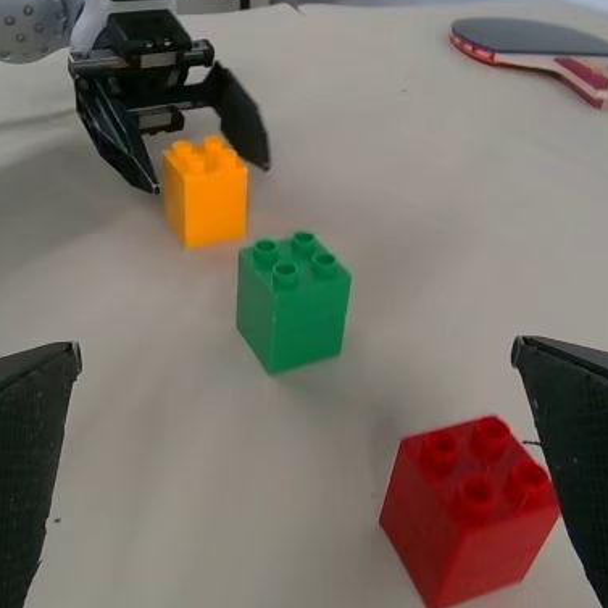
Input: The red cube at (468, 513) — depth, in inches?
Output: About 6 inches.
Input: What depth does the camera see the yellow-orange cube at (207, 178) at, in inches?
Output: Maybe 11 inches.
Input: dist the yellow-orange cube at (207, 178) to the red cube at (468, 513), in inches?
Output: About 8 inches apart.
